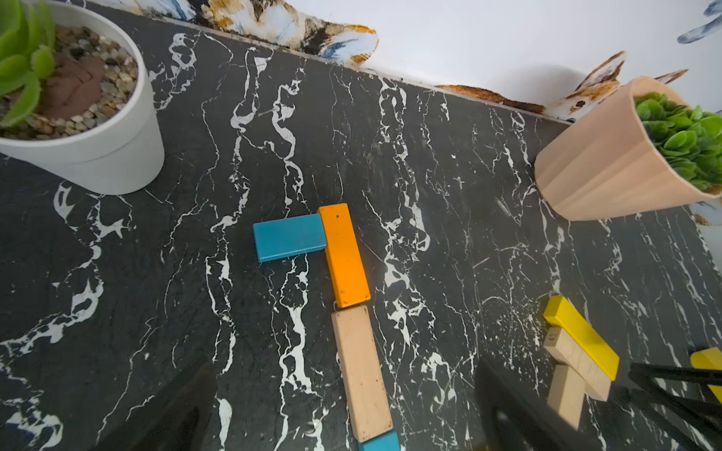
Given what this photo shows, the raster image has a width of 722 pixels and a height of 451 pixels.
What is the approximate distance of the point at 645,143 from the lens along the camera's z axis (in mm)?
264

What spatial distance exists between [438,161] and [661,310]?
0.377 metres

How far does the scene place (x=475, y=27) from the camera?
12.93 inches

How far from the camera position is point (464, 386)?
263mm

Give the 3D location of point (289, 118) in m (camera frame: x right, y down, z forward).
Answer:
(-0.077, -0.108, 0.279)

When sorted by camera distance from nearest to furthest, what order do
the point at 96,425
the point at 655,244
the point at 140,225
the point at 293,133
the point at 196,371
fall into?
the point at 196,371, the point at 96,425, the point at 140,225, the point at 293,133, the point at 655,244

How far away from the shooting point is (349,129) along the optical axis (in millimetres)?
302

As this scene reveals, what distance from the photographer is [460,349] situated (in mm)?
272

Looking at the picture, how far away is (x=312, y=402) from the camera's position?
0.213 metres

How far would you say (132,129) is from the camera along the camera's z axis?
6.06 inches

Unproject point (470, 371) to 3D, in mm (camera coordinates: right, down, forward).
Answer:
(105, 132, 269)

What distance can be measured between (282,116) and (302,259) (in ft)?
0.474

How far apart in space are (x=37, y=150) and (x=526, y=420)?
0.232 metres

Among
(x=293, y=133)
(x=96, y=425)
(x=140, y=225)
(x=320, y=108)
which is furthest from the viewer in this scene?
(x=320, y=108)

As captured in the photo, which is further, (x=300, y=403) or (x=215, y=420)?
(x=300, y=403)

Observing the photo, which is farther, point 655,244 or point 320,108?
point 655,244

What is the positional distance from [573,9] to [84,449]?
57.9 centimetres

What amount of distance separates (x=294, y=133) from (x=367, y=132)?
0.280ft

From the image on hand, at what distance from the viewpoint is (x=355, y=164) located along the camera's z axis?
292 millimetres

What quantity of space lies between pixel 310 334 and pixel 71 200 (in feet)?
0.688

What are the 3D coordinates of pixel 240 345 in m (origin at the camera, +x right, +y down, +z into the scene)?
(-0.095, 0.088, 0.206)

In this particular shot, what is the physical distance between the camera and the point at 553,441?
0.223ft

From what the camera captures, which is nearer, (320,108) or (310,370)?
(310,370)
